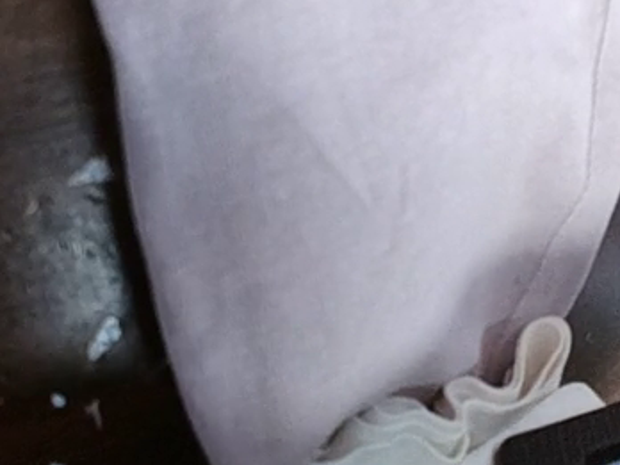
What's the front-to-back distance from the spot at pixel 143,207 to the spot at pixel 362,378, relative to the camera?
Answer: approx. 2.4 cm
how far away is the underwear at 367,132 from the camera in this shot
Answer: approx. 7.8 cm
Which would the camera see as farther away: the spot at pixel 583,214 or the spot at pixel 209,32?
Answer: the spot at pixel 583,214
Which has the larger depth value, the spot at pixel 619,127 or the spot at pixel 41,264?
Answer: the spot at pixel 619,127
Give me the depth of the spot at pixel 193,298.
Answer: approx. 7.0 cm
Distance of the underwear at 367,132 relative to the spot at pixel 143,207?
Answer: approx. 3.1 cm
